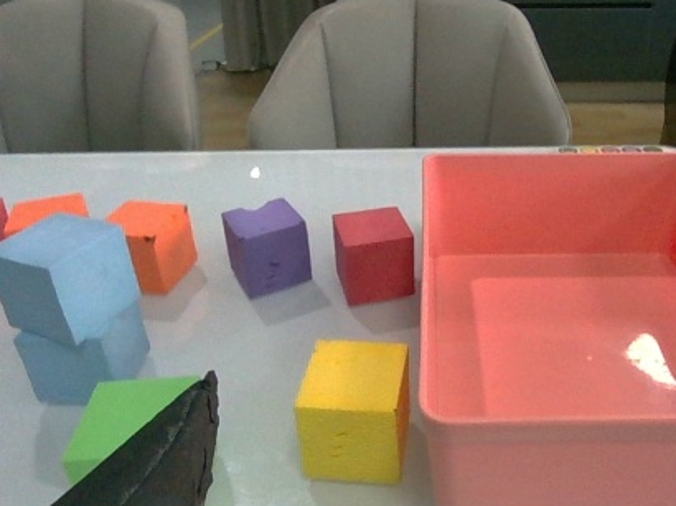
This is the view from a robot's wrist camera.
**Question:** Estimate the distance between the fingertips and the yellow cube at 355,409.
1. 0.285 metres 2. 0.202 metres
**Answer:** 1. 0.285 metres

